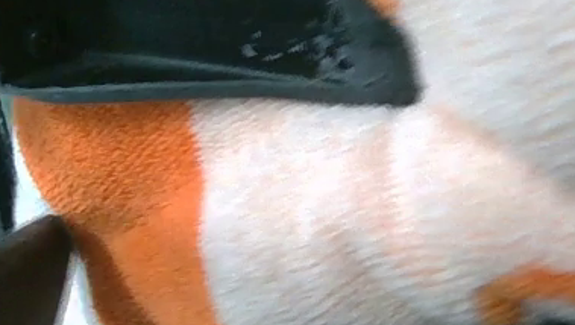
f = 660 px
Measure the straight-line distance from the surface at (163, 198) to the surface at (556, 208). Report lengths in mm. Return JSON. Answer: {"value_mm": 72}
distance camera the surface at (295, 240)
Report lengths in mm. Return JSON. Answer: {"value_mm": 106}
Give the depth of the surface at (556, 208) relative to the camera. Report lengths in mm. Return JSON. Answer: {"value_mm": 81}
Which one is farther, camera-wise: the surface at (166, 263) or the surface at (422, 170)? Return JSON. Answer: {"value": "surface at (166, 263)"}
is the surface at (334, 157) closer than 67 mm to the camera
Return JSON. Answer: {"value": false}
